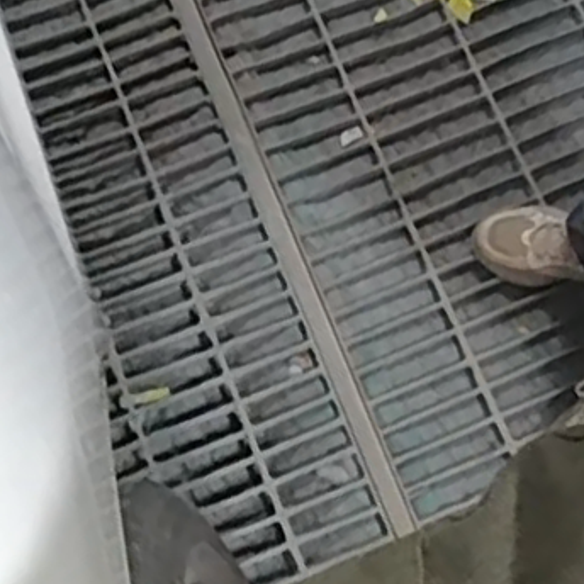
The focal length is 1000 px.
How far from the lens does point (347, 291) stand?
54.68 inches

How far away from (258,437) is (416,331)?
10.09 inches

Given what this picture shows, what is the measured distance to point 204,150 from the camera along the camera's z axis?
56.95 inches

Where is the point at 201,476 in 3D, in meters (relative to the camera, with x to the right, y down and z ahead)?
(-0.120, 0.246, 1.356)

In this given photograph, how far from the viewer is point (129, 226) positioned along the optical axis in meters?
1.444

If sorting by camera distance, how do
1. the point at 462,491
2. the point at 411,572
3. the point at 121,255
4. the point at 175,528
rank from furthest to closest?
the point at 121,255, the point at 462,491, the point at 175,528, the point at 411,572

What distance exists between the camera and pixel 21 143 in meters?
0.882

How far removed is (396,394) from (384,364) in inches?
1.75

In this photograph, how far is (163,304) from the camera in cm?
140.2

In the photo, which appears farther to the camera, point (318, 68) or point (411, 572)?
point (318, 68)

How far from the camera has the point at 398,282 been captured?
139.0 cm

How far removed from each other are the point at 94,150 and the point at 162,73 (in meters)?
0.149

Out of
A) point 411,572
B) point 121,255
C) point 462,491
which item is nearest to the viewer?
point 411,572

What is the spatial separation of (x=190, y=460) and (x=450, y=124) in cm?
60.1

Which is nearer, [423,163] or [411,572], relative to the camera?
[411,572]

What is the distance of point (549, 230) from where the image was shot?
1.313 meters

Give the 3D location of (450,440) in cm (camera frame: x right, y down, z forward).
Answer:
(21.3, 19.9, 133.1)

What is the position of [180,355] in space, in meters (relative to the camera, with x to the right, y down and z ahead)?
(-0.150, 0.086, 1.378)

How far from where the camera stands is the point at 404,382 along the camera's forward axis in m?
1.354

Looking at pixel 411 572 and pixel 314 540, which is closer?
pixel 411 572

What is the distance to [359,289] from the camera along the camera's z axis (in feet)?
4.556

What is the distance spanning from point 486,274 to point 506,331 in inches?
3.36

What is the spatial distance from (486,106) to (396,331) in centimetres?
36.5
